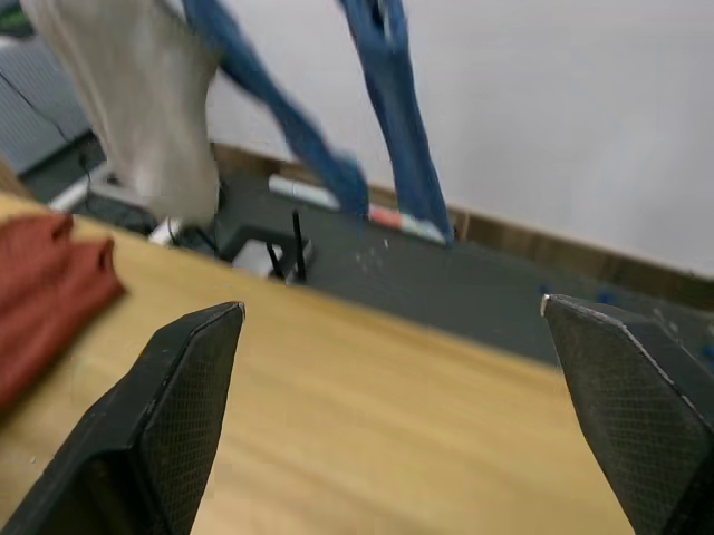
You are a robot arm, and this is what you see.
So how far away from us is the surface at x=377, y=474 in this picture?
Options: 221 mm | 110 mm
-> 221 mm
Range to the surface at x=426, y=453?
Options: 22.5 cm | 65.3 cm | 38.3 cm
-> 22.5 cm
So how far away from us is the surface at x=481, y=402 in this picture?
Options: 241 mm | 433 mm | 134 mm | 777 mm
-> 241 mm
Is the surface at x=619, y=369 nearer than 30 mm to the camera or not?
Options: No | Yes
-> No
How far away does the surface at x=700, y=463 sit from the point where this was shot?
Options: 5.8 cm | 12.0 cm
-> 5.8 cm
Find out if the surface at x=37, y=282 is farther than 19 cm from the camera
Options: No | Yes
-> Yes
